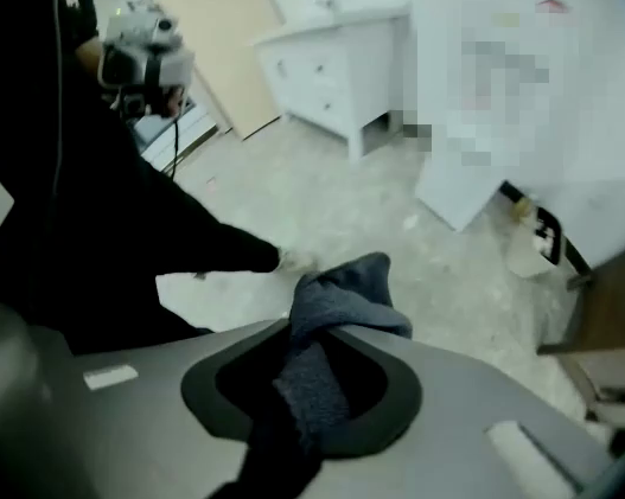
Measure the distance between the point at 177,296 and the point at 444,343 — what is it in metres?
1.49

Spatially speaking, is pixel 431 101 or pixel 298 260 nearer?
pixel 431 101

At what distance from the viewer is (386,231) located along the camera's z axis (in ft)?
2.86

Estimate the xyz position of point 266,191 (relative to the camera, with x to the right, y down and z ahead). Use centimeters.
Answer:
(-32.3, -40.2, 117.9)

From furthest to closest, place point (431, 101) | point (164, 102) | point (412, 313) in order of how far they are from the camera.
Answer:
point (412, 313) > point (431, 101) > point (164, 102)

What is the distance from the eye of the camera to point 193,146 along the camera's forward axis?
176.7 cm

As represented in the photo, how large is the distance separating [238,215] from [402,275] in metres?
1.05

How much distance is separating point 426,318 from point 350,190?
775mm

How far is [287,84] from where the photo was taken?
1.00 m

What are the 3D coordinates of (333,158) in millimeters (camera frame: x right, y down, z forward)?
(152, -633, 1145)

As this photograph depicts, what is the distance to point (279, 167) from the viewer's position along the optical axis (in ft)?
4.08

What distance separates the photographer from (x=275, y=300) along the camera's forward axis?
871 mm

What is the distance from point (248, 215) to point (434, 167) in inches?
42.65

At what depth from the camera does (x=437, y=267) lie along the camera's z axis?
744 mm

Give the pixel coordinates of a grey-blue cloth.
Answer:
(342, 294)

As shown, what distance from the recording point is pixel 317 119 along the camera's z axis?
108.2 centimetres

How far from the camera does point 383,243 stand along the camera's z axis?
2.796 ft

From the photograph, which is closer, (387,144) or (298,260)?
(298,260)
